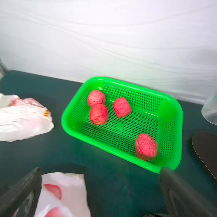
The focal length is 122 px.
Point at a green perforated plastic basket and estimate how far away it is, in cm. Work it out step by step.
Position in the image: (174, 116)
Edge pixels: (74, 95), (182, 143)
Size in pixels = sqrt((182 - 74)^2 + (143 - 95)^2) = 118 px
True size ≈ 37.8 cm
Distance from the camera = focal length * true size / size in pixels = 122 * 37.8 / 118 = 39.1 cm
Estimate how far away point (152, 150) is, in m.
0.37
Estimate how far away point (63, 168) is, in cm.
41.6
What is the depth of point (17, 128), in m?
0.40
